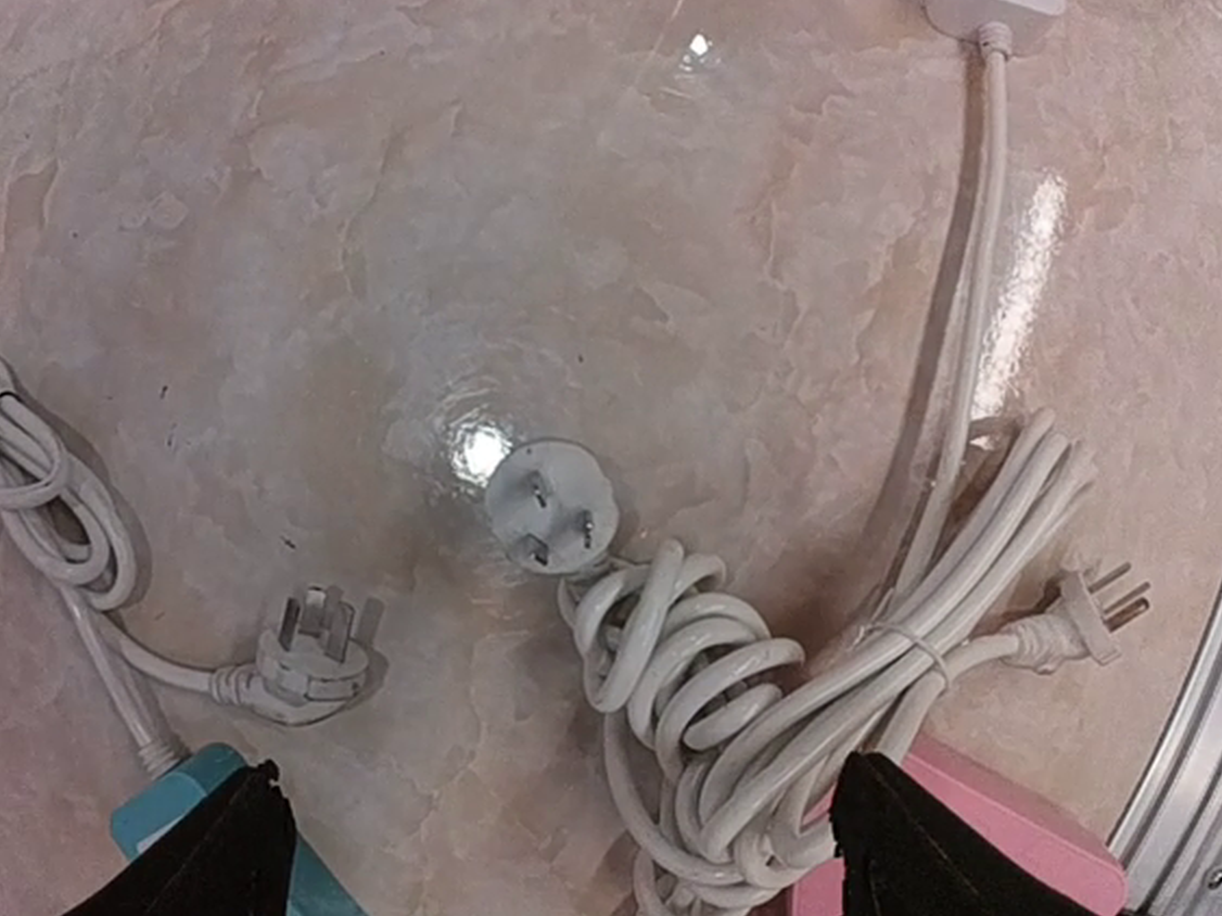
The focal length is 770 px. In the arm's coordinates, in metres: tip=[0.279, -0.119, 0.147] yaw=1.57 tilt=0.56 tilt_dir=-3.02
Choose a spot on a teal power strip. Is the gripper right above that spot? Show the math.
Teal power strip: pixel (322, 912)
Going straight down, the gripper lands at: (587, 652)
Gap right in the picture ≈ -0.091 m
Gap up in the picture ≈ -0.098 m
Picture right, in the arm's axes = (cos(yaw), sin(yaw)) = (cos(1.57), sin(1.57)) = (0.001, 1.000)
Picture up, in the arm's axes = (-sin(yaw), cos(yaw)) = (-1.000, 0.001)
Move = gap right * picture right + gap up * picture up = -0.091 * (0.001, 1.000) + (-0.098) * (-1.000, 0.001) = (0.098, -0.091) m
Goal = tip + move = (0.279, -0.119) + (0.098, -0.091) = (0.377, -0.210) m
Distance to move = sqrt(0.098^2 + (-0.091)^2) = 0.134 m
Lined up (within 0.02 m)? 0.134 >= 0.02, so no
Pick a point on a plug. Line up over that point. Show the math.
Plug: pixel (1079, 626)
Going straight down, the gripper lands at: (587, 652)
Gap right in the picture ≈ 0.155 m
Gap up in the picture ≈ -0.006 m, after correcting for the viewing angle (in raw pixels, the point is above the landing spot)
Picture right, in the arm's axes = (cos(yaw), sin(yaw)) = (cos(1.57), sin(1.57)) = (0.001, 1.000)
Picture up, in the arm's axes = (-sin(yaw), cos(yaw)) = (-1.000, 0.001)
Move = gap right * picture right + gap up * picture up = 0.155 * (0.001, 1.000) + (-0.006) * (-1.000, 0.001) = (0.006, 0.155) m
Goal = tip + move = (0.279, -0.119) + (0.006, 0.155) = (0.285, 0.036) m
Distance to move = sqrt(0.006^2 + 0.155^2) = 0.155 m
Already lined up (within 0.02 m)? 0.155 >= 0.02, so no
